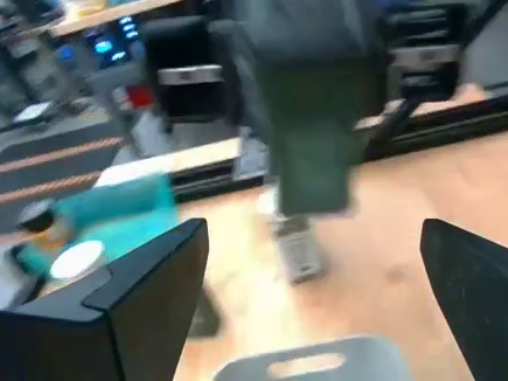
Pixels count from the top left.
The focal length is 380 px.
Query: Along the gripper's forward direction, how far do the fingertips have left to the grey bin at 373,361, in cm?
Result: 11.6 cm
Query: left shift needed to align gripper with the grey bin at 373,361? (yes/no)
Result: no
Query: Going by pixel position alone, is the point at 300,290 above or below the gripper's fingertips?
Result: below
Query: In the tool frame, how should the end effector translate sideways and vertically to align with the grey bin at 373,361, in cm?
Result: 5.7 cm to the right / 16.8 cm down
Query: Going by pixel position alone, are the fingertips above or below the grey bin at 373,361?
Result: above
